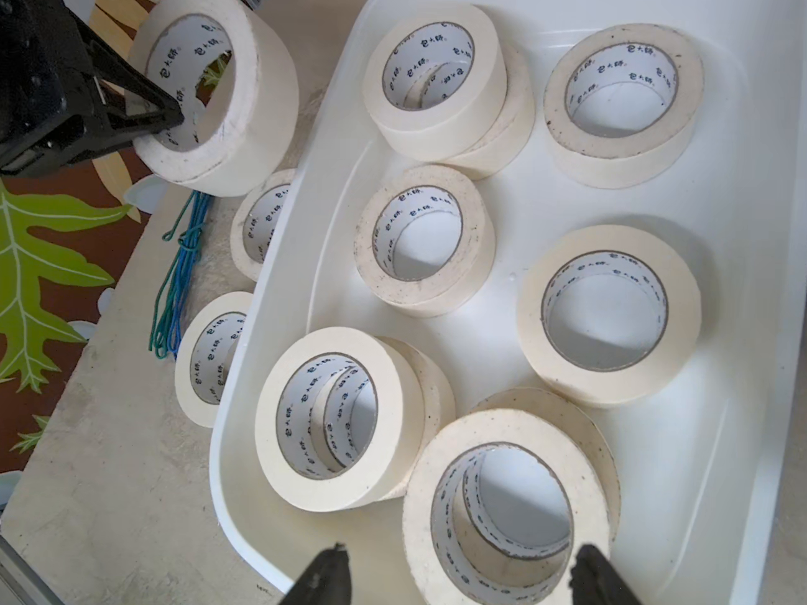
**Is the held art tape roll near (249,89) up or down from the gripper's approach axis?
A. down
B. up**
B.

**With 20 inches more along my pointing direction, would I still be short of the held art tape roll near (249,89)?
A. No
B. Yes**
A.

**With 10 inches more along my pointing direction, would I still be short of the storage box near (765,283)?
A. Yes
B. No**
B.

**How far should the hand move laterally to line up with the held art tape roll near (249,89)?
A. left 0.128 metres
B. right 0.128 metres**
A.

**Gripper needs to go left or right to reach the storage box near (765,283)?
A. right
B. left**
A.

